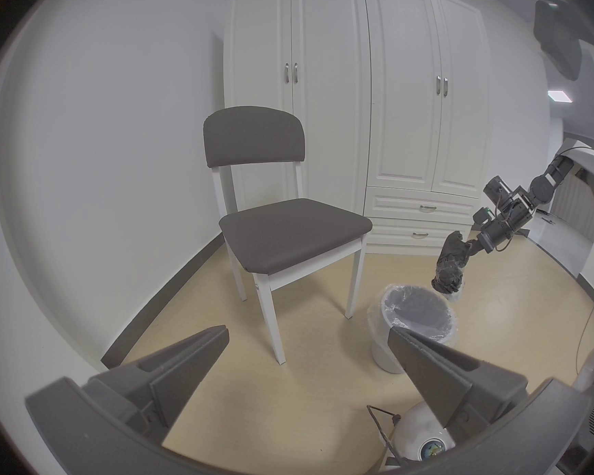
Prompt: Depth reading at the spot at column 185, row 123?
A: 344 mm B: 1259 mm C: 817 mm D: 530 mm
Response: C

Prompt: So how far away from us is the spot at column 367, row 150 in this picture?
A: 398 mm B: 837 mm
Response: B

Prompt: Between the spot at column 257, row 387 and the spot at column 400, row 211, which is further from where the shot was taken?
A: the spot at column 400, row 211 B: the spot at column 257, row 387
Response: A

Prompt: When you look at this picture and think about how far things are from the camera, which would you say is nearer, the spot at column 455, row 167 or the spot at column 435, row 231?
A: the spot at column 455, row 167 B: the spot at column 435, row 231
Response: A

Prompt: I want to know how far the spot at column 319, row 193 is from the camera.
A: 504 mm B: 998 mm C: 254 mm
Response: B

